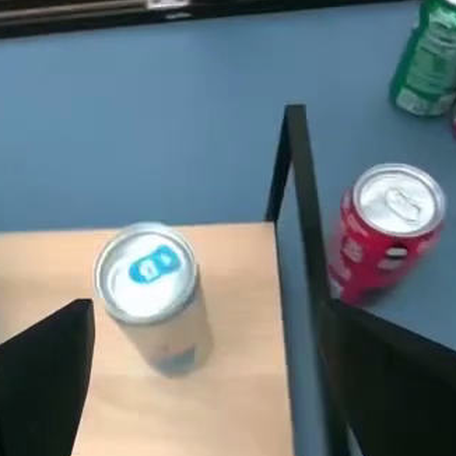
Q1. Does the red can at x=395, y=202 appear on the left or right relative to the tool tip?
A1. right

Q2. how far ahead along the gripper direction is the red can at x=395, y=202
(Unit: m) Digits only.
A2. 0.177

